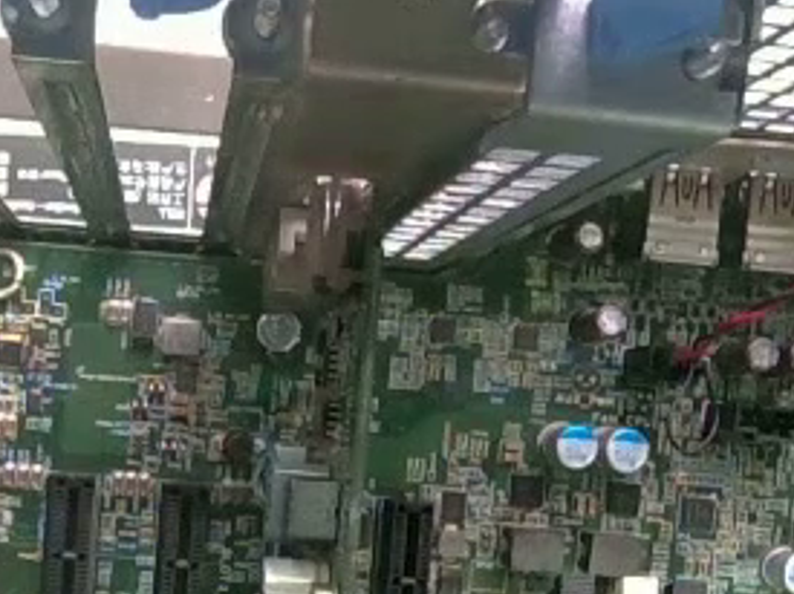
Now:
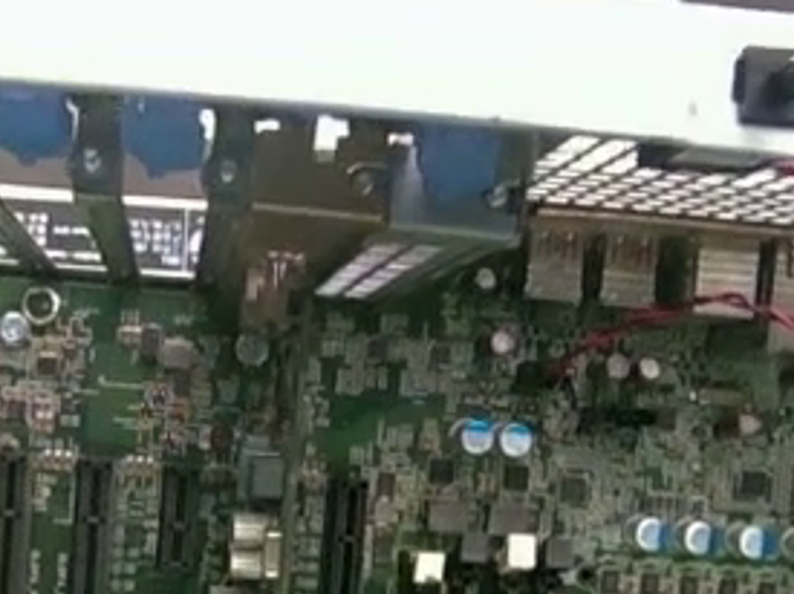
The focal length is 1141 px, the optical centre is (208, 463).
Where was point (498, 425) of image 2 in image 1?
[602, 430]
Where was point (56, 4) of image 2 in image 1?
out of view
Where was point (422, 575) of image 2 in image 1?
out of view
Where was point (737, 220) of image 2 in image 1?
out of view
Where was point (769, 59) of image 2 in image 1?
out of view
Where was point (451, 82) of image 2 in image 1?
out of view
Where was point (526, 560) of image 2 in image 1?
out of view
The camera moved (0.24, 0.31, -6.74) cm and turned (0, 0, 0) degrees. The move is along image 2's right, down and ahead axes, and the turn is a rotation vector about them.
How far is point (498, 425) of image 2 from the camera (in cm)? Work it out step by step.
In image 1: (602, 430)
Lens distortion: small
Without the rotation = (602, 430) rotated by (0, 0, 0) degrees = (602, 430)
Parallax in x = 602 − 498 = 104 px
Pixels from centre = 602 − 208 = 394 px
Depth = (focal length × move right − pixels from centre × move ahead) / parallax = (1141 × 0.24 − 394 × (-6.74)) / 104 = (273.84 − (-2655.56)) / 104 = 2929.4 / 104 = 28.2 cm
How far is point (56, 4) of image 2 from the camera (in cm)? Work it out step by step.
In image 1: out of view, so can't triangulate
Estimated depth ≈ 12.8 cm
